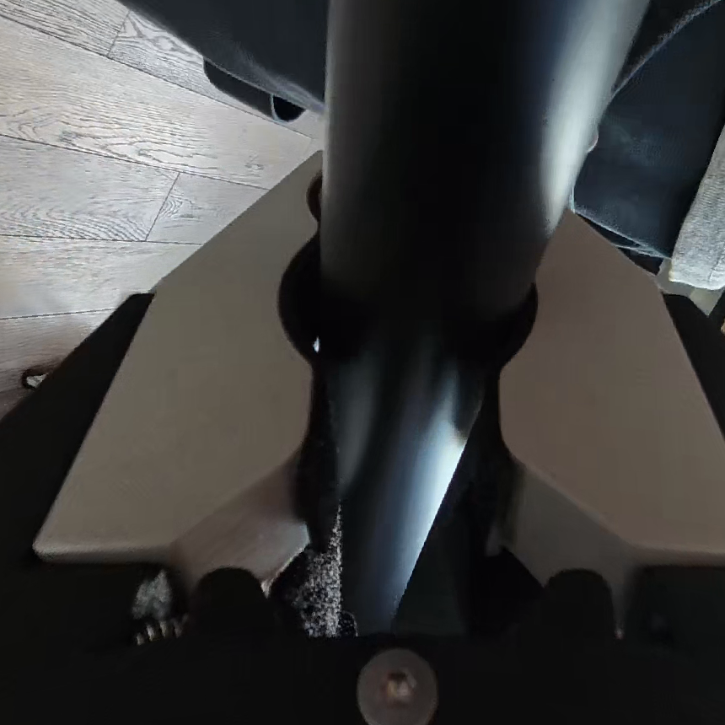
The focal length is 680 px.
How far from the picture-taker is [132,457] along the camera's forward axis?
78 mm

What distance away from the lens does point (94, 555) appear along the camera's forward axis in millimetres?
71

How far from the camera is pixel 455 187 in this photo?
0.217ft

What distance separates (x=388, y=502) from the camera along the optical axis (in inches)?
4.66

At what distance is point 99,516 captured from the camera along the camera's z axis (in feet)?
0.243

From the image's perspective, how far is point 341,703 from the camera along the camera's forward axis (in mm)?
57
